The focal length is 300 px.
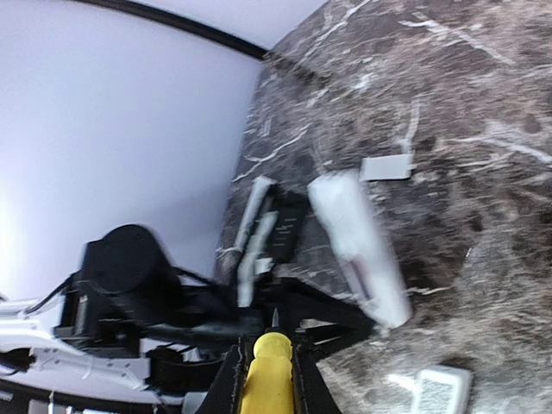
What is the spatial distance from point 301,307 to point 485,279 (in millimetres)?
136

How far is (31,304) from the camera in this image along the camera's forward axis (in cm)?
24.2

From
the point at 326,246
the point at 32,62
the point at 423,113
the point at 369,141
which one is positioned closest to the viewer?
the point at 423,113

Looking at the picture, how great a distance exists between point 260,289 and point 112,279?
0.365 feet

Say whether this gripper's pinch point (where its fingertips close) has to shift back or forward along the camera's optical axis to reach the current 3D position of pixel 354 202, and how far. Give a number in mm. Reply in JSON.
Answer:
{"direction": "forward", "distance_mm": 88}

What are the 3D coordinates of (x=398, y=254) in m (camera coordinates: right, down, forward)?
(0.114, 0.041, 0.240)

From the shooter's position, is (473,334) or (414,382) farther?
(414,382)

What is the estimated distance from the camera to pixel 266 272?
0.23 meters

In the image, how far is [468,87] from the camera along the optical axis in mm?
198

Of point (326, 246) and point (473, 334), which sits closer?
point (473, 334)

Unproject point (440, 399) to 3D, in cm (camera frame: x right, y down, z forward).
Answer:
(11.5, 12.8, 14.5)

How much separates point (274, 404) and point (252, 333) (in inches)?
5.39

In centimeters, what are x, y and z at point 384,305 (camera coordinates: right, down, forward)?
(8.8, 7.4, 20.3)

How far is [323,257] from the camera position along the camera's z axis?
1.079 feet

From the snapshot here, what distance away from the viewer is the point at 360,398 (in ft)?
0.74

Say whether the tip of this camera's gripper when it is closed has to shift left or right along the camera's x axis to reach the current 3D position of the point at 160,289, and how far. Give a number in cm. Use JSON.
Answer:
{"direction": "left", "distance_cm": 7.3}

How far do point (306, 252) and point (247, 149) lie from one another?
33.1cm

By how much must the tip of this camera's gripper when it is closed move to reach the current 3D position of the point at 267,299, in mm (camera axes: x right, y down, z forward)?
(0, 15, 115)

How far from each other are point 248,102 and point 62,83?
0.48m

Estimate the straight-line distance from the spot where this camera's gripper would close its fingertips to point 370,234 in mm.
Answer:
116

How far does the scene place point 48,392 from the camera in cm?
50.1

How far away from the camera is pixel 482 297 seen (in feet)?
0.53

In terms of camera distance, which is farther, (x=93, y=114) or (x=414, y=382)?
(x=93, y=114)

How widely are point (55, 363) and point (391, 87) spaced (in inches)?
22.91

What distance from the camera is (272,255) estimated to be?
8.58 inches

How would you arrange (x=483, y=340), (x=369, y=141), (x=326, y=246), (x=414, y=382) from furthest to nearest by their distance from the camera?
(x=326, y=246), (x=369, y=141), (x=414, y=382), (x=483, y=340)

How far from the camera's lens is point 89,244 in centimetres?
19.0
